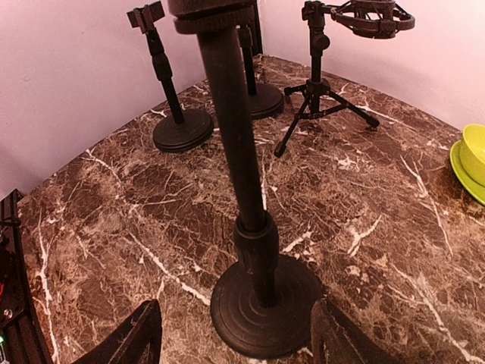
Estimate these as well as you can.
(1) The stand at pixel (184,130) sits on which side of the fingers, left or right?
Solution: The stand at pixel (184,130)? left.
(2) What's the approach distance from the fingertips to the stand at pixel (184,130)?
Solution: That'd be 35.3 cm.
